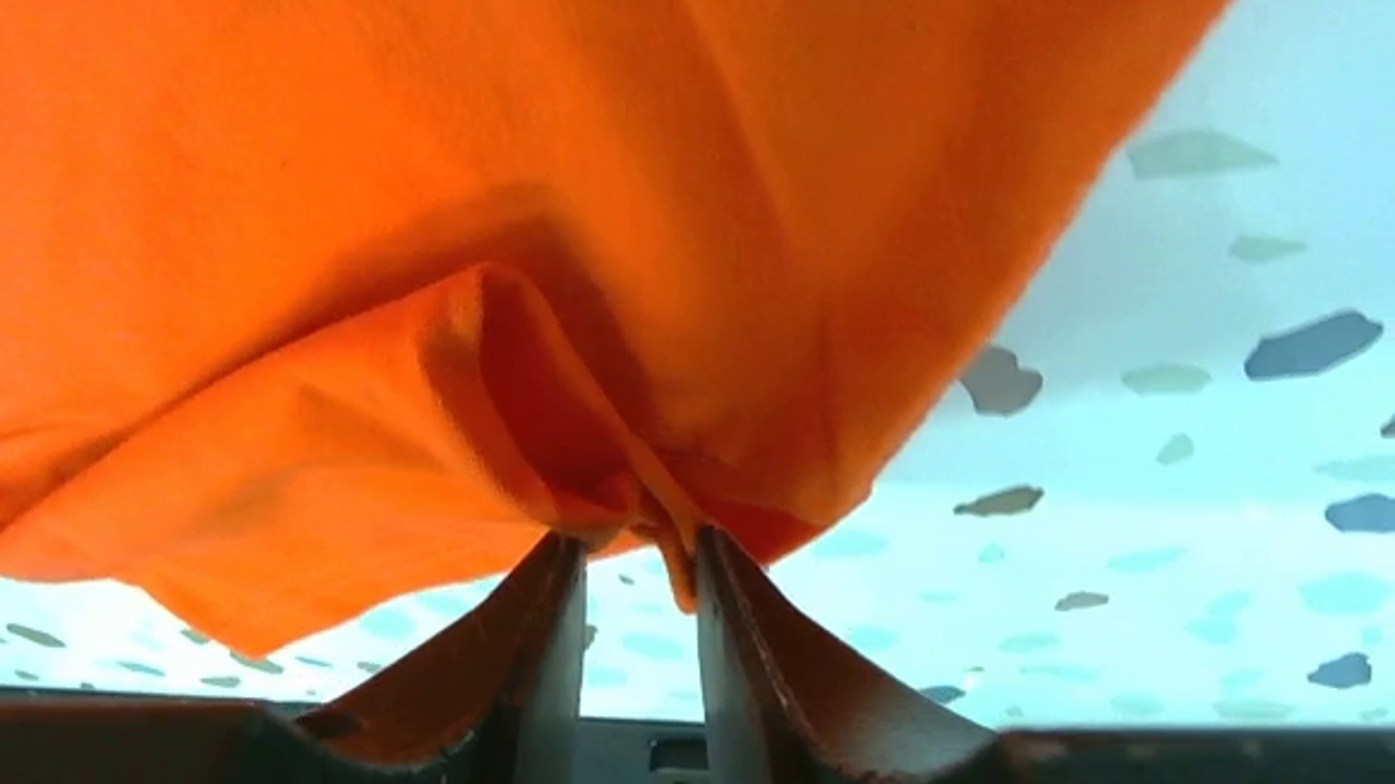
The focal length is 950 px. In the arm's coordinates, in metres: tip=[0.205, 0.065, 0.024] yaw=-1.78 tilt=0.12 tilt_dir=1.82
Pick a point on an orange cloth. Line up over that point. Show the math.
Orange cloth: at (358, 214)
Spot straight below the gripper: (640, 530)
Gap right in the picture ≈ -0.037 m
Gap up in the picture ≈ 0.050 m
Picture right, in the arm's axes = (cos(yaw), sin(yaw)) = (cos(-1.78), sin(-1.78)) = (-0.208, -0.978)
Picture up, in the arm's axes = (-sin(yaw), cos(yaw)) = (0.978, -0.208)
Move = gap right × picture right + gap up × picture up = -0.037 × (-0.208, -0.978) + 0.050 × (0.978, -0.208) = (0.057, 0.026) m
Goal = tip + move = (0.205, 0.065) + (0.057, 0.026) = (0.262, 0.091) m
Distance to move = √(0.057² + 0.026²) = 0.063 m
Lined up to begin with (within 0.02 m)? 0.063 ≥ 0.02, so no
